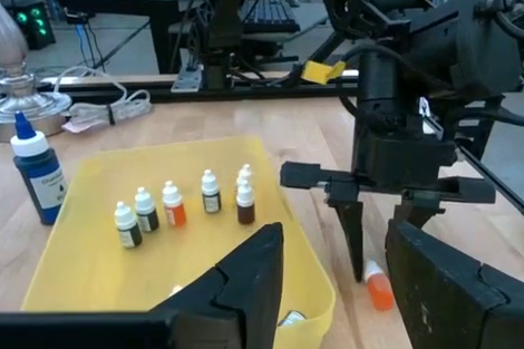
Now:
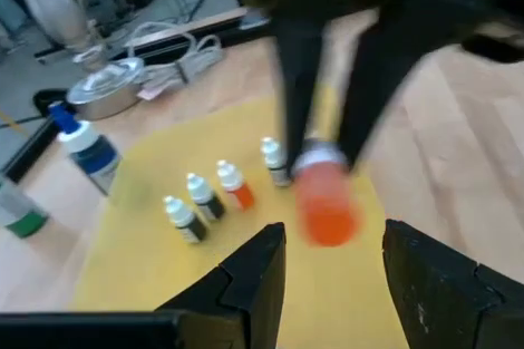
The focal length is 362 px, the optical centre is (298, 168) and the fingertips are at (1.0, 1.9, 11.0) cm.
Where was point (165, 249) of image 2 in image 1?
[100, 249]
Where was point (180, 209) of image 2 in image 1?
[126, 214]
